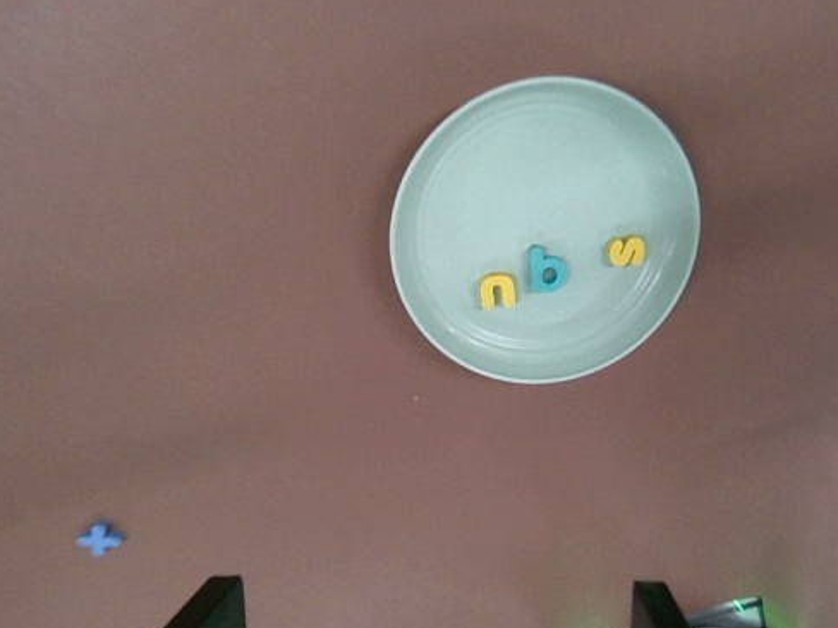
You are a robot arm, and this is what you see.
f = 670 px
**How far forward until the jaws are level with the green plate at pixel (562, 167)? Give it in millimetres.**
277 mm along the approach axis.

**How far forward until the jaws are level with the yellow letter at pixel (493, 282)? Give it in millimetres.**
293 mm along the approach axis.

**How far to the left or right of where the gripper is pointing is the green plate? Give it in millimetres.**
Estimate: 60 mm to the right.

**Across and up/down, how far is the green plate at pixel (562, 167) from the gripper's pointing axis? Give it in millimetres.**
It's 60 mm to the right and 148 mm up.

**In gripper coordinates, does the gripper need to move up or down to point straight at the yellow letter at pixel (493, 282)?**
You'd move up.

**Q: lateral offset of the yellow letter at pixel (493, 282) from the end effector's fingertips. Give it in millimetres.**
About 17 mm to the right, I think.

